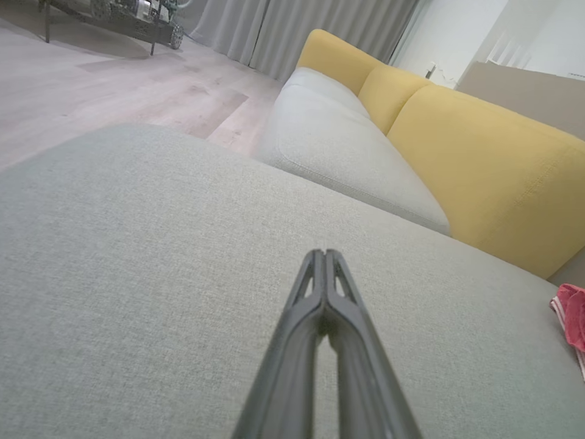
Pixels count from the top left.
depth at point <258, 100> (metres) = 2.44
distance from point <166, 356> to point <401, 111> (metres) = 1.70
deeper object, point <63, 64> vs point <119, 191> = point <63, 64>
distance point <118, 281> to point <119, 191> (metres) = 0.12
point <63, 64> ↔ point <74, 14> distance (metres) = 0.88
closest to lens, point <401, 111> or point <118, 281> = point <118, 281>
larger camera distance point <166, 356> or point <74, 14> = point <74, 14>
